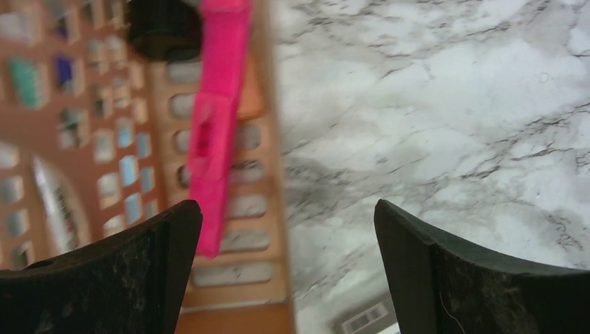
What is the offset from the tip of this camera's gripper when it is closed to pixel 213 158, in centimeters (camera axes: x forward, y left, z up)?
(2.9, 4.4, 2.5)

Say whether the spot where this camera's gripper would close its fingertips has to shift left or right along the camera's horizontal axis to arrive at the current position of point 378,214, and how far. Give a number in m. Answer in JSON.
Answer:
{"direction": "right", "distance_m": 0.044}

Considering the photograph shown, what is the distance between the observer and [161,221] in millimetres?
112

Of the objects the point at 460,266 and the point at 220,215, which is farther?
the point at 220,215

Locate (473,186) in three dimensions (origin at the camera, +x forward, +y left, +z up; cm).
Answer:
(22.1, -13.0, -1.3)

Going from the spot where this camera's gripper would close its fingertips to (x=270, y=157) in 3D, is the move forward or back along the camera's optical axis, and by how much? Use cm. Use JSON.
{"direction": "forward", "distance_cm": 5.9}

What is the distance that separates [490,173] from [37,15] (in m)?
0.27

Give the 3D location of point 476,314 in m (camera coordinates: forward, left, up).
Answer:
(0.064, -0.039, -0.031)

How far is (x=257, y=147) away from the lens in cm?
20.6

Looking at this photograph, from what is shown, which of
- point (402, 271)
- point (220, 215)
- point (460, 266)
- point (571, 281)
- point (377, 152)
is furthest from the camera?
point (377, 152)

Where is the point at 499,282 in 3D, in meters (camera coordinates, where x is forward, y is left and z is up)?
(0.057, -0.039, -0.022)

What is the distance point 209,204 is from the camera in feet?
0.62

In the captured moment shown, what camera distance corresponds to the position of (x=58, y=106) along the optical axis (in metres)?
0.11

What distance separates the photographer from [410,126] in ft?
0.70

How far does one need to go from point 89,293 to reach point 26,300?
0.02m

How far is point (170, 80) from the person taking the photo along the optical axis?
199mm

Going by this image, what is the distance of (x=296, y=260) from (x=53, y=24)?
18.4cm

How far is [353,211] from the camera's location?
217 mm

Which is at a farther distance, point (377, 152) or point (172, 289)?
point (377, 152)

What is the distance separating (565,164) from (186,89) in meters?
0.28

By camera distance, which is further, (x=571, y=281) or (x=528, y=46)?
(x=528, y=46)

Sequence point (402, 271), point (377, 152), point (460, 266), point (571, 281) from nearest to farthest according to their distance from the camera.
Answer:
point (571, 281)
point (460, 266)
point (402, 271)
point (377, 152)

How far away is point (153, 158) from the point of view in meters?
0.19

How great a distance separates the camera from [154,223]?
11.0 centimetres

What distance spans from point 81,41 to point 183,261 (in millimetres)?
103

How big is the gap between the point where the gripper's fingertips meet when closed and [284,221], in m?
0.07

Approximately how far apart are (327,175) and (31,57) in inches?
6.46
